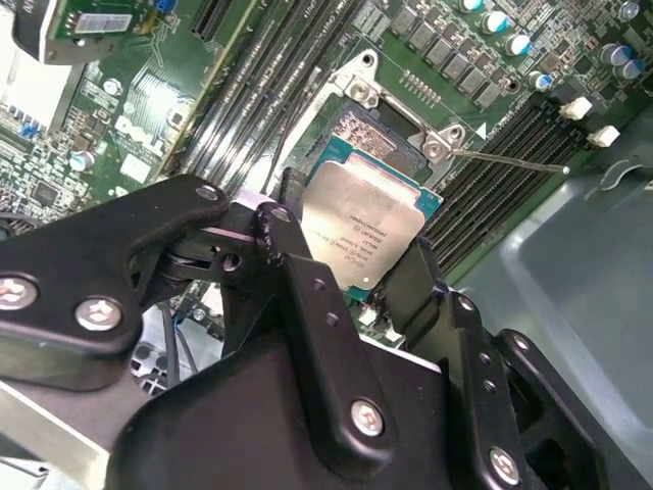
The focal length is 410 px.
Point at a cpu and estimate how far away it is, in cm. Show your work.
Pixel: (369, 228)
Opposite edges: (305, 189), (405, 250)
Span in pixels = √((405 − 305)² + (250 − 189)²) = 117 px
True span ≈ 4.2 cm
Distance = focal length × true span ÷ span in pixels = 410 × 4.2 ÷ 117 = 14.7 cm
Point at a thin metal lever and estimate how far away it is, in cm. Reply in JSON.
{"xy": [510, 162], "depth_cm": 19.4}
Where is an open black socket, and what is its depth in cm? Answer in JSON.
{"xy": [383, 138], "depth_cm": 20.1}
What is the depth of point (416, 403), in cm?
7.9
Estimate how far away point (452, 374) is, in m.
0.089
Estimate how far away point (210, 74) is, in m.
0.192
